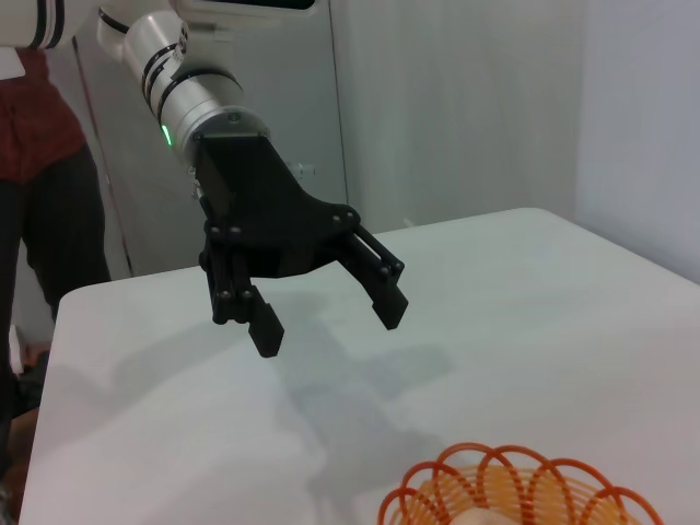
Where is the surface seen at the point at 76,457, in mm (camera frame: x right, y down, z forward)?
(-196, 135, 467)

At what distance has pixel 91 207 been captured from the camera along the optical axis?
1.264 metres

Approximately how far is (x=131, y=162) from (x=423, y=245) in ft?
3.429

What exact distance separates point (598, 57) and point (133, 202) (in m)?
1.220

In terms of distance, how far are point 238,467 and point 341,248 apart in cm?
17.9

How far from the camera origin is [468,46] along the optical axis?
1.033m

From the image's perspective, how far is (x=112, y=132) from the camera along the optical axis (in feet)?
5.128

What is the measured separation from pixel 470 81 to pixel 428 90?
161 millimetres

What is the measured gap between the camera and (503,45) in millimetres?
939

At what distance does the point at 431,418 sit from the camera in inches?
19.29

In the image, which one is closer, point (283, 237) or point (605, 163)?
point (283, 237)

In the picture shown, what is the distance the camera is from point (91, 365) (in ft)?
1.898

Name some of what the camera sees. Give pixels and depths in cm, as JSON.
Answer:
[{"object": "basket", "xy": [514, 492], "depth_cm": 35.6}]

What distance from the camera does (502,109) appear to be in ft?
3.215

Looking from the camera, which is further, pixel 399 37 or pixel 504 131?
pixel 399 37

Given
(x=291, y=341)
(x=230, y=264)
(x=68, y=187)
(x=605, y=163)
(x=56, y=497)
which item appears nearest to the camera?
(x=230, y=264)

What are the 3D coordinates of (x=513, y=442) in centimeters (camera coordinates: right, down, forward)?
(10.8, 12.3, 46.2)

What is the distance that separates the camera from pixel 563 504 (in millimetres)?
344
